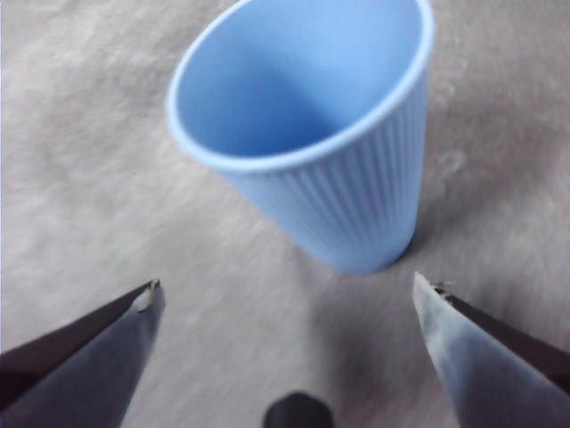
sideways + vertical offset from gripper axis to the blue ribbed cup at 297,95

Right 0.1in, up 2.2in.

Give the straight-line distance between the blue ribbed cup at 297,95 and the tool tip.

3.3in.

